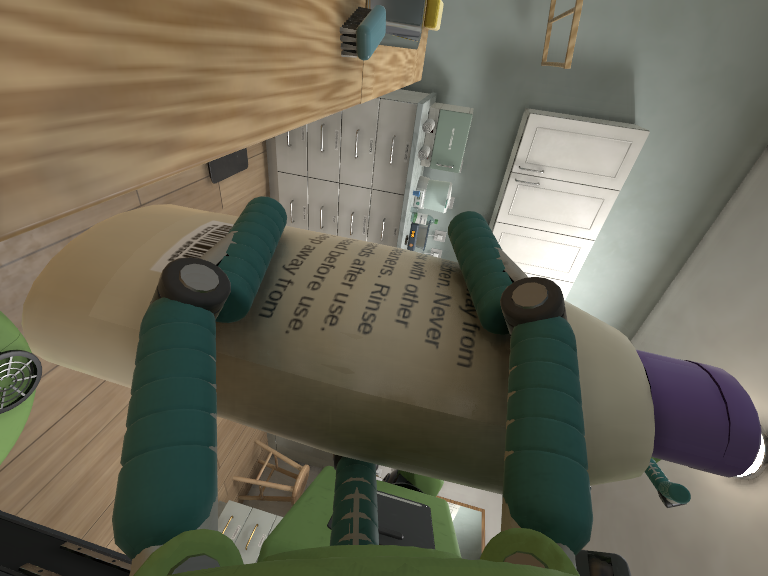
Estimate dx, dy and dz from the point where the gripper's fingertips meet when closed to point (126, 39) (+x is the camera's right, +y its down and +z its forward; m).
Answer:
(-0.114, -0.114, 0.034)

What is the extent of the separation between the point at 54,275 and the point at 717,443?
0.642 feet

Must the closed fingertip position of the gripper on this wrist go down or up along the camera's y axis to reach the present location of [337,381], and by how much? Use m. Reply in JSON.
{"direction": "down", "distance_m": 0.027}

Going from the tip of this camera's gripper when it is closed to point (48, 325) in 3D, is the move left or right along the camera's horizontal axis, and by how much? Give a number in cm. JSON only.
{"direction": "left", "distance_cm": 9.1}

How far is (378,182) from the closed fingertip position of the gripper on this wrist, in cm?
183.4

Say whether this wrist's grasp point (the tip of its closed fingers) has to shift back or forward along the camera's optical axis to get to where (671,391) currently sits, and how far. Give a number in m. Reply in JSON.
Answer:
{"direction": "back", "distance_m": 0.031}

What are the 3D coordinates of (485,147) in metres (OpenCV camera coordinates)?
(0.633, -0.876, 2.179)

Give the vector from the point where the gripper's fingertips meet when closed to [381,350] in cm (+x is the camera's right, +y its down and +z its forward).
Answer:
(0.6, 1.9, -3.8)

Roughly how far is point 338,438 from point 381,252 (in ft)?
0.20

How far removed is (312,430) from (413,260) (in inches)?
2.44

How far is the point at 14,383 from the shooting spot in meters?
0.75

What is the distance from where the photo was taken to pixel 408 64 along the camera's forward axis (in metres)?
0.84

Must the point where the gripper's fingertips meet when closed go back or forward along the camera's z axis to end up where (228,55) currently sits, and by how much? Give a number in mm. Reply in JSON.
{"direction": "forward", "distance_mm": 103}

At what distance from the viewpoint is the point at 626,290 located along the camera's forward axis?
2471mm

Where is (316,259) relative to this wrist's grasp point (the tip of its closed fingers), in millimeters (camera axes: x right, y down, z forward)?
(-15, -6, -17)

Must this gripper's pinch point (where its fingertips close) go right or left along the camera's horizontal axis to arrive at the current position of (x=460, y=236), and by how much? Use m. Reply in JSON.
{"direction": "right", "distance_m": 0.032}

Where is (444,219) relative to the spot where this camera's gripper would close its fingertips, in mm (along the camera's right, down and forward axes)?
(438, -485, 2360)

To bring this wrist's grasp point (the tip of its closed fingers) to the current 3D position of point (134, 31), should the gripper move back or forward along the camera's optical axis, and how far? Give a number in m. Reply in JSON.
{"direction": "forward", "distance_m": 0.037}

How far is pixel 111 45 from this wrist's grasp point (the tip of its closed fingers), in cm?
16.1

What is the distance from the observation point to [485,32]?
1876 mm
